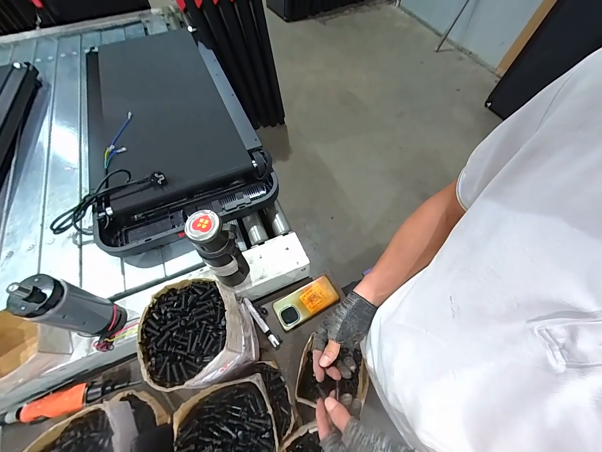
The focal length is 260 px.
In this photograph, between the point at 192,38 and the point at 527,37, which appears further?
the point at 527,37

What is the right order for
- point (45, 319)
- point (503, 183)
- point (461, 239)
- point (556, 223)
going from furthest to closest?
1. point (45, 319)
2. point (461, 239)
3. point (503, 183)
4. point (556, 223)

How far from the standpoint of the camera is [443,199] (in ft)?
1.409

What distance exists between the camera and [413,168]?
72.28 inches

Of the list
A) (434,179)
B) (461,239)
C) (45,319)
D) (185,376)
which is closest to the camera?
(461,239)

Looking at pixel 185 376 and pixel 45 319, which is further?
pixel 45 319

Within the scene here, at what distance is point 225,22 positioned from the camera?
1.258 meters

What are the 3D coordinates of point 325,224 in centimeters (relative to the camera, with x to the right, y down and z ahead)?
(15.4, -0.6, 161.1)

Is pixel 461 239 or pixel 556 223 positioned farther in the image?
pixel 461 239

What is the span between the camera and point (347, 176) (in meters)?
1.748

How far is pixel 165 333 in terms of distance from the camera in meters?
0.413

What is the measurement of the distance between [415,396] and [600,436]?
0.624ft

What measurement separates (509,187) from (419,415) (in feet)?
0.982

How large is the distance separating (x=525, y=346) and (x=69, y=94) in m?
1.715

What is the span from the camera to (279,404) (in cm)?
51.6

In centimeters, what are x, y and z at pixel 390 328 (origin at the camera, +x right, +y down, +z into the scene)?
(14.0, 16.0, 40.8)

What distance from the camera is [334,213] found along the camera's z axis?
1651mm

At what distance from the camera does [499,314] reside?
239 mm

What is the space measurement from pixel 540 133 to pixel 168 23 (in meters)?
1.668

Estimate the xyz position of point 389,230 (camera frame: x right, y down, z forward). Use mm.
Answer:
(526, 26, 1562)

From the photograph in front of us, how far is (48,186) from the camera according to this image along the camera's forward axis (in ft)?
2.643

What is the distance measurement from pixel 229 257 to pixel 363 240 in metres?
1.135

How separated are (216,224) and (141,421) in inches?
17.00
